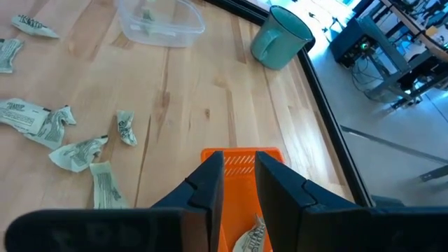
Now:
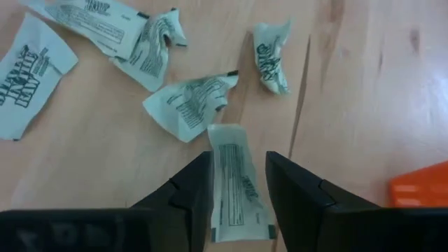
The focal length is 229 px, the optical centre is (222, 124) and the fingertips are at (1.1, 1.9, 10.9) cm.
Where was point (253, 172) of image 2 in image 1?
[118, 186]
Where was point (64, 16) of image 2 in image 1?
out of view
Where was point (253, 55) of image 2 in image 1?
[116, 126]
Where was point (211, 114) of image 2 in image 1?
[91, 157]
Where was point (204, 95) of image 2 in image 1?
[86, 149]
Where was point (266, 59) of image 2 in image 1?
[123, 128]
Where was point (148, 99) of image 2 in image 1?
[51, 153]
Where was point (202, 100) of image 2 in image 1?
[86, 151]
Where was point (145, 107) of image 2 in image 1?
[49, 157]
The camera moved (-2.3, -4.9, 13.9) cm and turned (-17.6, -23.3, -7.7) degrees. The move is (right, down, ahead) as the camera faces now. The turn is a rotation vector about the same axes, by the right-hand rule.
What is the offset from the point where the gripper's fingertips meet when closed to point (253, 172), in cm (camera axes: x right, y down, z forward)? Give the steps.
Match in image 1: (118, 186)
Lens distortion: small
Without the rotation = (118, 186) rotated by (17.6, 23.3, 7.7) degrees = (217, 104)
Parallax in y = 104 − 172 = -68 px
Pixels from centre = 104 − 124 = -20 px
Depth = (focal length × move down − pixels from centre × move ahead) / parallax = (229 × (-4.9) − (-20) × 13.9) / (-68) = (-1122.1 − (-278)) / (-68) = -844.1 / (-68) = 12.4 cm
Right of the camera = (x − centre x) × depth / focal length = (253 − 222) × 12.4 / 229 = 1.7 cm
Down from the camera = (y − centre y) × depth / focal length = (172 − 124) × 12.4 / 229 = 2.6 cm
Offset = (right, down, depth) − fingertips = (1.7, 2.6, 12.4) − (1.1, 1.9, 10.9) = (0.6, 0.7, 1.5) cm
Between the fingers? maybe
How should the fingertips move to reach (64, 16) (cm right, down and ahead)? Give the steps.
Match in image 1: out of view, so can't triangulate
Depth ≈ 12.4 cm
Right of the camera ≈ -8.7 cm
Down from the camera ≈ -5.9 cm
Offset = (right, down, depth) − fingertips = (-8.7, -5.9, 12.4) − (1.1, 1.9, 10.9) = (-9.8, -7.8, 1.5) cm
Between the fingers? no
